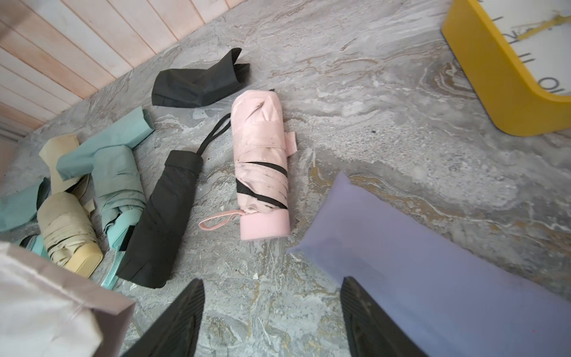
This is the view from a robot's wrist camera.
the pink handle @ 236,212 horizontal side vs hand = left
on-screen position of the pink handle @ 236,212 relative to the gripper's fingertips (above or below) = above
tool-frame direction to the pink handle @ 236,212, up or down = down
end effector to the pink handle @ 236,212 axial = 0.110 metres
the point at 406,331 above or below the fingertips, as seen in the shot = below
